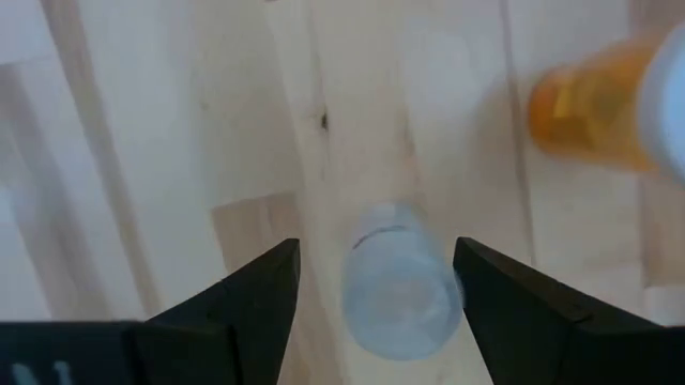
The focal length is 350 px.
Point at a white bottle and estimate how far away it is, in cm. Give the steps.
Location: (400, 287)
Opposite edges: (344, 281), (457, 281)
Apparent size = 457 - 344 = 113 px
Real size ≈ 3.2 cm
Distance from the camera = focal length · real size / apparent size = 350 · 3.2 / 113 = 9.9 cm
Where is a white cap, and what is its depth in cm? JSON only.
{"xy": [661, 90], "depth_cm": 7.4}
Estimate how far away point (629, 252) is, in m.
0.148
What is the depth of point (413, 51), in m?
0.136
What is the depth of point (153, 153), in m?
0.147
